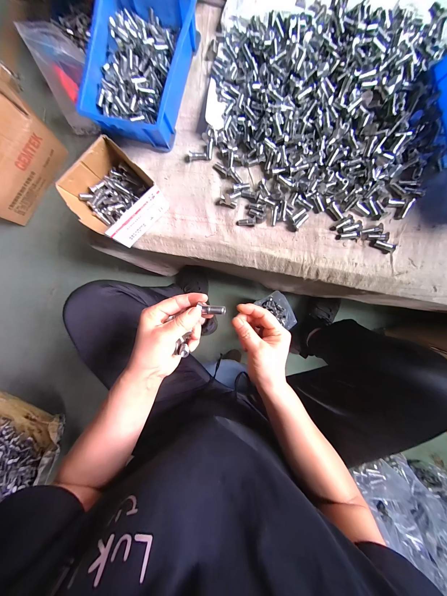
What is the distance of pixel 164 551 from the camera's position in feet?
0.525

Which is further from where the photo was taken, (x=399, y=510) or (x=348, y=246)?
(x=399, y=510)

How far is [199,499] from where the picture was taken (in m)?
0.196

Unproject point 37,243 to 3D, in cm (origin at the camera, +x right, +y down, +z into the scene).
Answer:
(-72.7, -21.3, 83.9)

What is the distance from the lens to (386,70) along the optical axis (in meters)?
0.375

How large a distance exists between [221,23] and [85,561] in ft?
2.721

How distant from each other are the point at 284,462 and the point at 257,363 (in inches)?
6.83

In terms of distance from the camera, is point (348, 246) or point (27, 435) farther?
point (27, 435)

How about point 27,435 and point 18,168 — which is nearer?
point 18,168

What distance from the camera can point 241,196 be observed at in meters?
0.445

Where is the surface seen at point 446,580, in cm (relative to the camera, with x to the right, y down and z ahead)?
(54.7, 69.4, 52.6)

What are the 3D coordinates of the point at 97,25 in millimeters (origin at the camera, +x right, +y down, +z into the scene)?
(-229, -495, 390)

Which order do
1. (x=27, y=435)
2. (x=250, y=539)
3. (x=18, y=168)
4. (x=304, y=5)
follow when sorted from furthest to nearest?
(x=27, y=435) > (x=18, y=168) > (x=304, y=5) > (x=250, y=539)

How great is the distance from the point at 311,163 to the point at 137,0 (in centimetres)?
45.9

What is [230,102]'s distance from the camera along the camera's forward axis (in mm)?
453

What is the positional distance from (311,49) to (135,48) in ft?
1.119

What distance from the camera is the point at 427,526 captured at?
1.834ft

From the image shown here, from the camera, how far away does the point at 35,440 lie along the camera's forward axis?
805 millimetres

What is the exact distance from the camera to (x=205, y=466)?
0.733 feet

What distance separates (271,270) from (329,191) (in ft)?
0.619

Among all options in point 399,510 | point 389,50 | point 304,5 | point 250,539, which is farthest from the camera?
point 399,510

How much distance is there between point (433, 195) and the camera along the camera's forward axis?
41.5 cm
